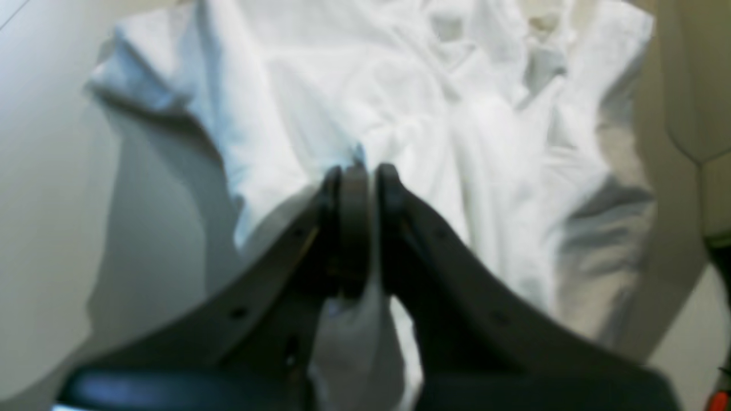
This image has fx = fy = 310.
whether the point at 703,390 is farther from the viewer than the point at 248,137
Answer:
Yep
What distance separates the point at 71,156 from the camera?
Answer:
Around 16.4 cm
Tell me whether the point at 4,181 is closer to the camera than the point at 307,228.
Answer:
Nope
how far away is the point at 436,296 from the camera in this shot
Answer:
Around 6.8 cm
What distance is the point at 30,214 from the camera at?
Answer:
Around 15.3 cm
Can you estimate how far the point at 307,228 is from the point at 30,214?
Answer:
Around 16.6 cm
